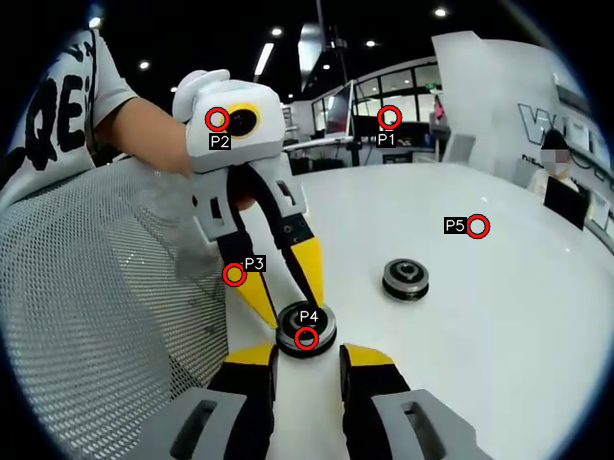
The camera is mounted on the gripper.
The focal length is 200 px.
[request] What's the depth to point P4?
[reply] around 12.0cm
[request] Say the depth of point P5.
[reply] around 25.2cm
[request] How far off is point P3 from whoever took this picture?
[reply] around 12.4cm
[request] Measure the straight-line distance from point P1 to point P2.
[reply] around 403.3cm
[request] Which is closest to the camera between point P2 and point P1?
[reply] point P2
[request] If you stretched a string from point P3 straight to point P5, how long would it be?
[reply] around 35.9cm
